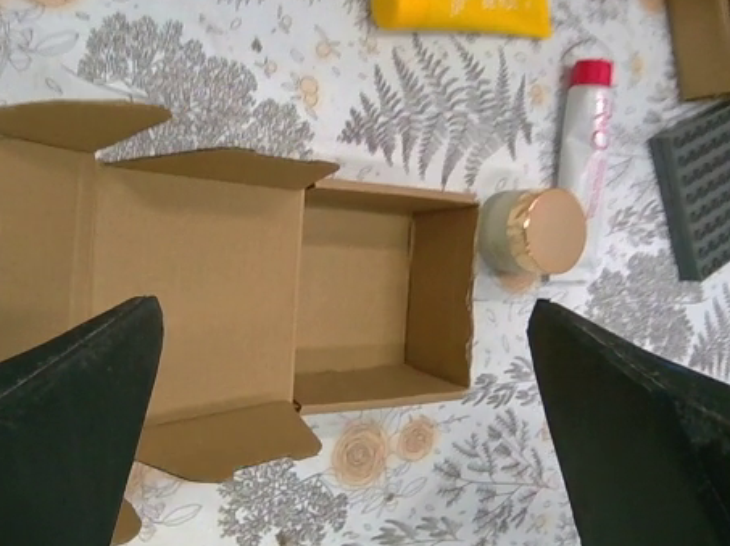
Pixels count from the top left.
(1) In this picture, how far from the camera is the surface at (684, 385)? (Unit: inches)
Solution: 4 inches.
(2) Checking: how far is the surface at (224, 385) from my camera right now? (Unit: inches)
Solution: 11 inches.
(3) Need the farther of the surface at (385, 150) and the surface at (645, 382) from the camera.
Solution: The surface at (385, 150).
